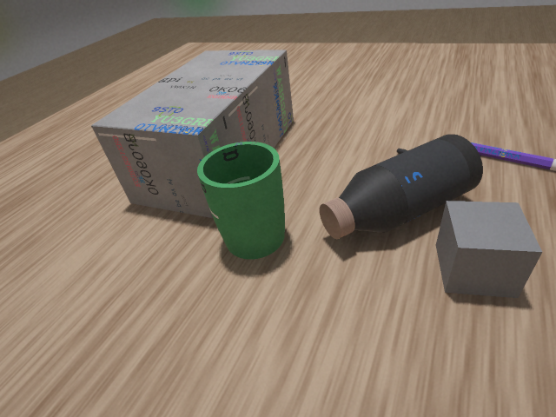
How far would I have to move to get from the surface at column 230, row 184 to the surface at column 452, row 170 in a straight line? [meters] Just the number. 0.175
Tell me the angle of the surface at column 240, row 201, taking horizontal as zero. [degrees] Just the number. 89
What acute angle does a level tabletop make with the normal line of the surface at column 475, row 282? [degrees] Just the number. 0
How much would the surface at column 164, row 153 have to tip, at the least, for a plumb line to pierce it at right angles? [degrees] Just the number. 90
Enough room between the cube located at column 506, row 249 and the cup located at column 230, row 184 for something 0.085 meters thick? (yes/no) Yes
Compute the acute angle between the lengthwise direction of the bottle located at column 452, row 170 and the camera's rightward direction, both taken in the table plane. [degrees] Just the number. 27
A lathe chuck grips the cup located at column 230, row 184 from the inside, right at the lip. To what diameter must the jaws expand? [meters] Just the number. 0.053
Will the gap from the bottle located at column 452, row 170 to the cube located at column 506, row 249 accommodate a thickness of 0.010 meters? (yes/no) Yes
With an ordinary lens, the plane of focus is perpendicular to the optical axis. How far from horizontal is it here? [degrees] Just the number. 50
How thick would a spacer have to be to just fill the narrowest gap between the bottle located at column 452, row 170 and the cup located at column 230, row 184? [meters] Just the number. 0.028
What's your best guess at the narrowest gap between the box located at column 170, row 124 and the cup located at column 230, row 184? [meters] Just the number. 0.011
